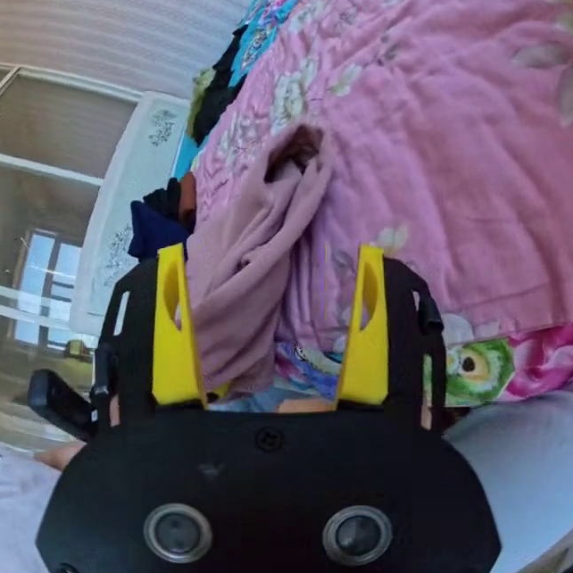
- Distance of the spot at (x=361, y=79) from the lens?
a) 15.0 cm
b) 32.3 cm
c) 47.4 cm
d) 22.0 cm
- d
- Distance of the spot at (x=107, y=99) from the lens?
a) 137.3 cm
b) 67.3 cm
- a
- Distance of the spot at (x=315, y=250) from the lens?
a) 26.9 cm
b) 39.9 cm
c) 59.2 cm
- a
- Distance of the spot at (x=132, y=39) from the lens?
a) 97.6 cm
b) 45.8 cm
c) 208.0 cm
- a
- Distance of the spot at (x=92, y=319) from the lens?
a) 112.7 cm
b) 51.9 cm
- a
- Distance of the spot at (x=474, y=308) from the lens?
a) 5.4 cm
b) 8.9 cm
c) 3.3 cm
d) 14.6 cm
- d
